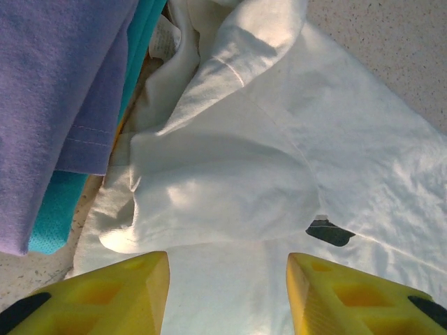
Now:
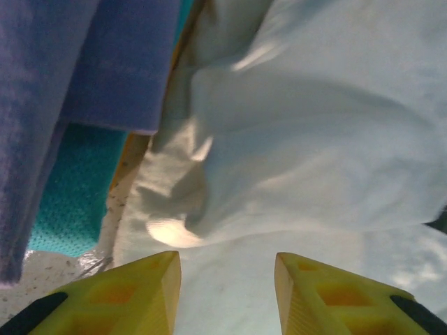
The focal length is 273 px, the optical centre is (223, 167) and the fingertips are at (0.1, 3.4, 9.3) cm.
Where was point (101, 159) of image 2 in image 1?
[71, 191]
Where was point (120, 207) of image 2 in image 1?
[79, 228]
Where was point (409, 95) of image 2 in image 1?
[288, 146]
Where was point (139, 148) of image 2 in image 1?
[95, 185]
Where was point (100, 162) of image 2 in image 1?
[71, 192]
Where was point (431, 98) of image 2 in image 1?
[303, 147]
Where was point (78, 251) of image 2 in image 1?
[53, 248]
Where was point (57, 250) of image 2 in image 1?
[40, 248]
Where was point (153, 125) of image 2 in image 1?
[103, 170]
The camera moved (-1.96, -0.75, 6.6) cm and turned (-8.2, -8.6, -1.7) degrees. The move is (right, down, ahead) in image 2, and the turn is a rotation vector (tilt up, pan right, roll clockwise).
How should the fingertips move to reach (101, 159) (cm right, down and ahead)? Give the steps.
Match in image 1: (71, 191)
Lens distortion: small, but there's too little parallax to triangulate reliably
Estimated depth ≈ 7.4 cm
Right of the camera = (x - centre x) × depth / focal length = (101 - 223) × 7.4 / 273 = -3.3 cm
Down from the camera = (y - centre y) × depth / focal length = (159 - 167) × 7.4 / 273 = -0.2 cm
From the fingertips = (right, down, depth) - fingertips = (-3.3, -0.2, 7.4) - (0.1, 3.4, 9.3) = (-3.4, -3.6, -1.9) cm
Would closing now pinch that exact spot? no
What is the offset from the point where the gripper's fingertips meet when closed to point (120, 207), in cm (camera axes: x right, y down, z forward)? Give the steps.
Match in image 1: (79, 228)
Lens distortion: small
Without the rotation = (79, 228) rotated by (8.2, 8.6, 1.7) degrees = (129, 182)
Parallax in y = 182 - 207 = -25 px
Pixels from centre = 182 - 167 = 15 px
Depth = (focal length × move down - pixels from centre × move ahead) / parallax = (273 × (-0.75) - 15 × 6.6) / (-25) = (-204.75 - 99) / (-25) = -303.75 / (-25) = 12.2 cm
Right of the camera = (x - centre x) × depth / focal length = (120 - 223) × 12.2 / 273 = -4.6 cm
Down from the camera = (y - centre y) × depth / focal length = (207 - 167) × 12.2 / 273 = 1.8 cm
From the fingertips = (right, down, depth) - fingertips = (-4.6, 1.8, 12.2) - (0.1, 3.4, 9.3) = (-4.7, -1.6, 2.9) cm
Would closing now pinch that exact spot? no
